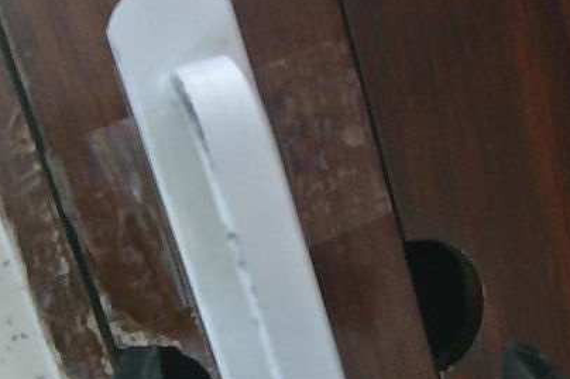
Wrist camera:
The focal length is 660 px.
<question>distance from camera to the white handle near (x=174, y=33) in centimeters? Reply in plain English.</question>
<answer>Close to 15.3cm.</answer>
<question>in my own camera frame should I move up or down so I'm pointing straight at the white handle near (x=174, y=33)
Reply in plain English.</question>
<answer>Up from the camera's view.</answer>
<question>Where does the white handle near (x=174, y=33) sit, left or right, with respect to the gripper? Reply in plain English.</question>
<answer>Hmm, left.</answer>
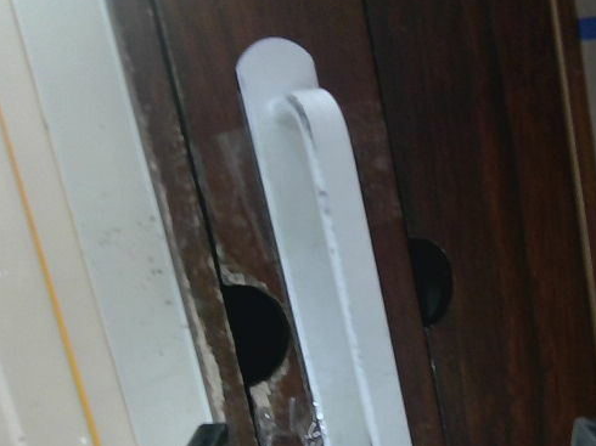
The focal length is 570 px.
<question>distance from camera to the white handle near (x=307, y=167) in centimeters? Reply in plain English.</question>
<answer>Close to 19.9cm.</answer>
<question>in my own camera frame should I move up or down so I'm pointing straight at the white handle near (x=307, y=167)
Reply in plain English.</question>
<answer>Up from the camera's view.</answer>
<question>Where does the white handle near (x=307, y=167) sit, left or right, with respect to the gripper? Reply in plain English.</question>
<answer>Hmm, left.</answer>
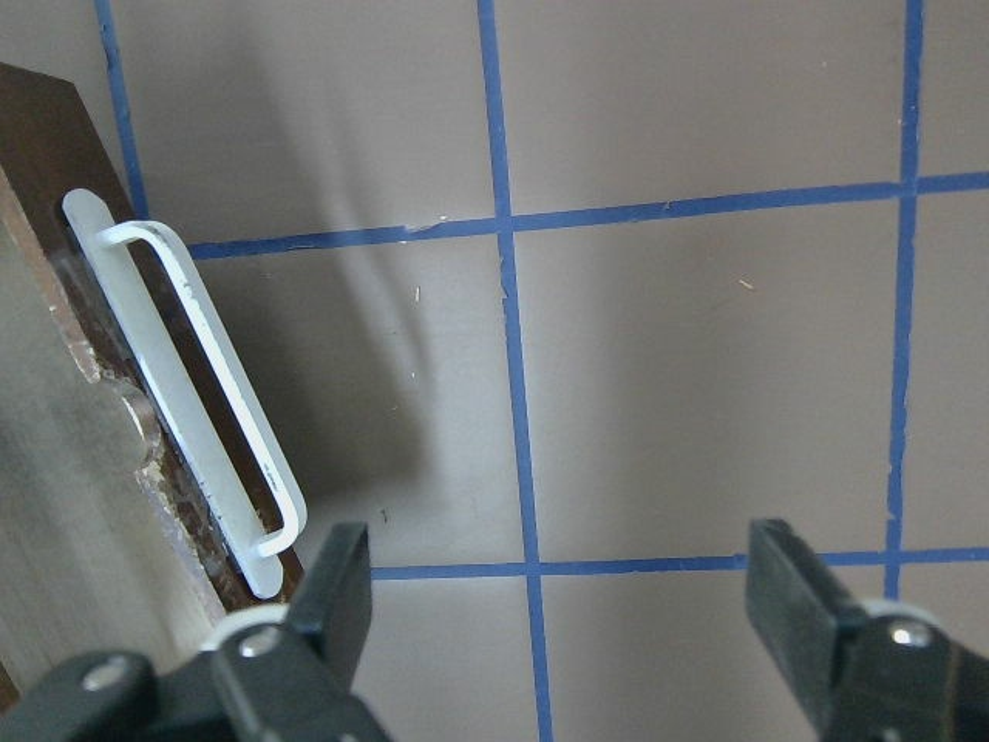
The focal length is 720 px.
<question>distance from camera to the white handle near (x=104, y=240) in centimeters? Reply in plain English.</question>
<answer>Close to 31.3cm.</answer>
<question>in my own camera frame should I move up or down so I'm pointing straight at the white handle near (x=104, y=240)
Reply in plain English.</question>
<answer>Up from the camera's view.</answer>
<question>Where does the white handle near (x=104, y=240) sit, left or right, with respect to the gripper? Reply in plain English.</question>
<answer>Hmm, left.</answer>
